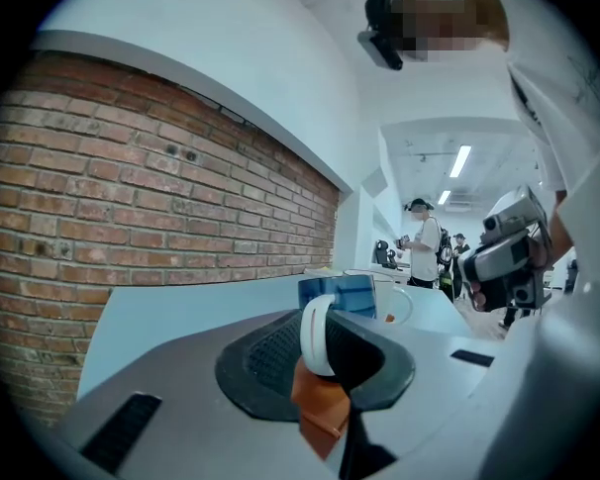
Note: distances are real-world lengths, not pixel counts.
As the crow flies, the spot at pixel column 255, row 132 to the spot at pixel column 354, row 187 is 84 cm.
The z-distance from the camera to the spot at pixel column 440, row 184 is 297 cm.
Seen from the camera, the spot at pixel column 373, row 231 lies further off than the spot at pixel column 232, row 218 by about 167 cm.
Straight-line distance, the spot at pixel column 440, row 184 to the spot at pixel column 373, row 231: 304 cm.
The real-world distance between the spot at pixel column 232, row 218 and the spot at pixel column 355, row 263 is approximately 91 cm.
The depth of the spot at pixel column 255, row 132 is 58 cm.
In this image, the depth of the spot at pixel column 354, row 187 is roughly 111 cm.
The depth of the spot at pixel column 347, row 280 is 12 cm.
